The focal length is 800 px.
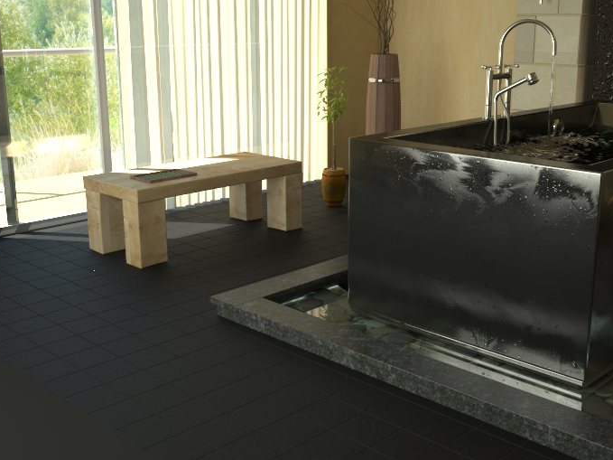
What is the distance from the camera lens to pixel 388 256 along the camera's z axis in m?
3.14

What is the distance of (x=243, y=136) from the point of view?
18.0ft

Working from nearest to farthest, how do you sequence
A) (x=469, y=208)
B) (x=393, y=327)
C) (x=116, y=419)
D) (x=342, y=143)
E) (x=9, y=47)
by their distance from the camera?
(x=116, y=419), (x=469, y=208), (x=393, y=327), (x=9, y=47), (x=342, y=143)

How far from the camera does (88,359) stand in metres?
2.97

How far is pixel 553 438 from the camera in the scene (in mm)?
2301

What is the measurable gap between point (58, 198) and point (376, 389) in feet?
9.40

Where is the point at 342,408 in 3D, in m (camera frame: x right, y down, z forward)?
(0.12, 0.57, 2.57)

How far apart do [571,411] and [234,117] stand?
11.7ft

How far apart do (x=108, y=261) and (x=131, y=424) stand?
5.82 feet

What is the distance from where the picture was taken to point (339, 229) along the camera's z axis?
473cm

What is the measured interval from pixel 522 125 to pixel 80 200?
2.69 metres

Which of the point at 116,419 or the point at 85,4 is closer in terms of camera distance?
the point at 116,419

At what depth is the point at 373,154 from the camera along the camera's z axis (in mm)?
3100

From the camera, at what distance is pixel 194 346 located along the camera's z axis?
3.07m

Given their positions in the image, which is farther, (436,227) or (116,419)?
(436,227)

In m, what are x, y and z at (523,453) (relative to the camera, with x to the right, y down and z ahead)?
(0.62, 0.64, 2.29)

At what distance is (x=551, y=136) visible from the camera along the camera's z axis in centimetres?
393

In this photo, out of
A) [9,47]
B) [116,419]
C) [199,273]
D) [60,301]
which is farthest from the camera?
[9,47]

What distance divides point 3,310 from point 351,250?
4.97 feet

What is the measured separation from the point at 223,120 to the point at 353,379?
116 inches

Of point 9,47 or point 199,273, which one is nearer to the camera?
point 199,273

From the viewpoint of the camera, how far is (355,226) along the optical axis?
3242mm

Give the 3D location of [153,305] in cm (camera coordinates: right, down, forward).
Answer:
(-67, 33, 352)
